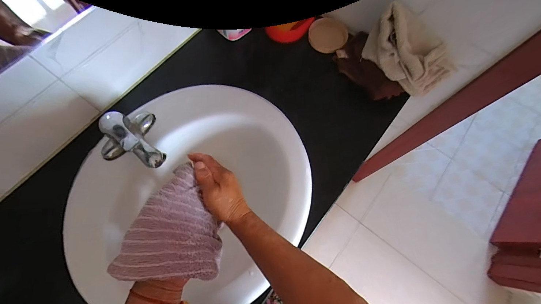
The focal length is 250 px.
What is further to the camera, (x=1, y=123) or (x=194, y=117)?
(x=194, y=117)

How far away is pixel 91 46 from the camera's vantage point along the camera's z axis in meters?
0.454

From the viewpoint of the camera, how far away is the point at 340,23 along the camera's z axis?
63.9 centimetres

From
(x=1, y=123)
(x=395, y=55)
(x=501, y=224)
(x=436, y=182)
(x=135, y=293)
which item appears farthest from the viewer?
(x=501, y=224)

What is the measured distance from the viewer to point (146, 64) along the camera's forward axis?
57.2cm

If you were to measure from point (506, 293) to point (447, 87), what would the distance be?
1.176 meters

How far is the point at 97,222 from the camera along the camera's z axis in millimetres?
473

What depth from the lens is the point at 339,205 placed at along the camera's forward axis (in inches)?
52.26

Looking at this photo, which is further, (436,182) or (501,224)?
(501,224)

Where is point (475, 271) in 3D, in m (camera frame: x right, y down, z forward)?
(1.058, 0.618, 1.278)

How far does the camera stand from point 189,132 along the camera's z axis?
0.560 meters

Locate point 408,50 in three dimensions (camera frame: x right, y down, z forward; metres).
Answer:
(0.281, -0.207, 0.502)

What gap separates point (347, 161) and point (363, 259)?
2.990ft

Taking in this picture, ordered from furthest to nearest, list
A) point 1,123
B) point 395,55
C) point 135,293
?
point 395,55, point 1,123, point 135,293

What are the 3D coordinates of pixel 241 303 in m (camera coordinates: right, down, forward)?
(-0.052, 0.269, 0.440)

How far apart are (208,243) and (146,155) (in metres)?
0.219

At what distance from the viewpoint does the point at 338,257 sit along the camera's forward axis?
122.6 centimetres

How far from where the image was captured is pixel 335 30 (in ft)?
2.093

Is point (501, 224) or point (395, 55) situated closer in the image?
point (395, 55)

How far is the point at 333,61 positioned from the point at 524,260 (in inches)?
48.32

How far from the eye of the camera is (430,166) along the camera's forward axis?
1461 mm

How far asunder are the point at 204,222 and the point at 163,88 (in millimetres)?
387

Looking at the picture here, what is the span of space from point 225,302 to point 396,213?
139.7cm
